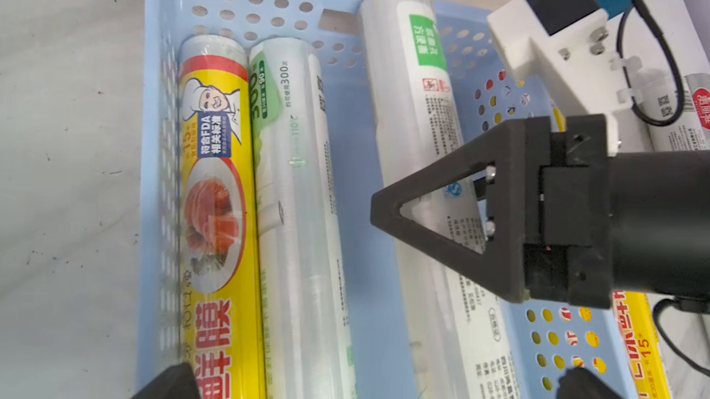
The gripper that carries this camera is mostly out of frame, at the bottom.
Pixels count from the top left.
**Left or right: which way must the jaws travel to line up with the blue basket at x=251, y=1?**
left

**The blue basket at x=251, y=1: how far in front of the fingers, along the direction the hand points?**
17.4 centimetres

